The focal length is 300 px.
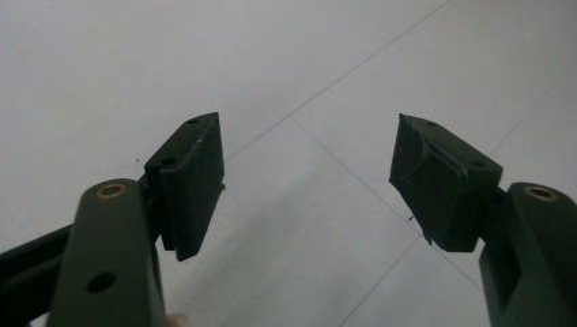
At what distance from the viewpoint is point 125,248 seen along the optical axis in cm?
6.0

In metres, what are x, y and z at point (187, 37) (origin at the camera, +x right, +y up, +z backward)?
(-0.070, 0.086, -0.201)

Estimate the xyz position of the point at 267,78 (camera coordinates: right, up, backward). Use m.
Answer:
(-0.013, 0.053, -0.185)

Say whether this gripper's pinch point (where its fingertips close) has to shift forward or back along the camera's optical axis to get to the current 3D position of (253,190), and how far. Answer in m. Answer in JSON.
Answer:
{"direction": "forward", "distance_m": 0.041}

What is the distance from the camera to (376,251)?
0.136 metres

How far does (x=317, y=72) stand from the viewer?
0.615ft

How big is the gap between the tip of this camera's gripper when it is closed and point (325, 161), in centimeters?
5.2

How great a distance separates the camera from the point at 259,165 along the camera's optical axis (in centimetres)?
15.6

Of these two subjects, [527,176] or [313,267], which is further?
[527,176]

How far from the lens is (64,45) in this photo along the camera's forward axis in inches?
7.69

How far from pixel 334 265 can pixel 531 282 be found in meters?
0.084

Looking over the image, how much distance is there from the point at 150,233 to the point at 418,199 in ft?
0.260

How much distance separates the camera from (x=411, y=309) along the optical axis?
12.4 centimetres

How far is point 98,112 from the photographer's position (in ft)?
0.556

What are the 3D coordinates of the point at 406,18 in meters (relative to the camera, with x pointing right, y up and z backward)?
(0.085, 0.105, -0.213)

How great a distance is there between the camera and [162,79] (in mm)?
183

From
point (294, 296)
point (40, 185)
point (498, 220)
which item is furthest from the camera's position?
point (40, 185)

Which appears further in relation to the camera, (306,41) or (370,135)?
(306,41)

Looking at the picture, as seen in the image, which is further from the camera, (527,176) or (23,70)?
(23,70)

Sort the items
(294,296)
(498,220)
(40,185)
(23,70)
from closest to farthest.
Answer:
(498,220) → (294,296) → (40,185) → (23,70)

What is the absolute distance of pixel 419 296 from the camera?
5.00 inches

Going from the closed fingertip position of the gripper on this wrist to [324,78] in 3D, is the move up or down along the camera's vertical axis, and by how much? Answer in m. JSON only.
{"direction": "up", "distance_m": 0.049}

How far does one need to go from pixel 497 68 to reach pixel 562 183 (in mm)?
80

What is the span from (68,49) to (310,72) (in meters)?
0.161

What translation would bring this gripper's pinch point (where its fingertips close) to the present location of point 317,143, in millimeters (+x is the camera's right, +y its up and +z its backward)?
(11, 6, -55)

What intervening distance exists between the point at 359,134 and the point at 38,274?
145mm

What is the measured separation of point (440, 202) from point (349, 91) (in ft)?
0.365
